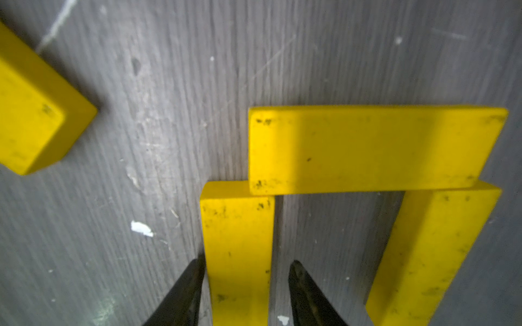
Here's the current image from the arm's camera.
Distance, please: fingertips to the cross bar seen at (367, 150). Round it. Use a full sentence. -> Measured at the fingertips, my distance to the cross bar seen at (367, 150) is 7 cm.
